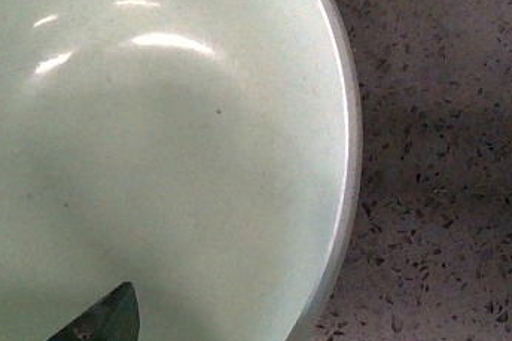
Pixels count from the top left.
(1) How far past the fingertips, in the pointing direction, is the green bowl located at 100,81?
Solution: ~84mm
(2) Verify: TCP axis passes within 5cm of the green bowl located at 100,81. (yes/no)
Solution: no
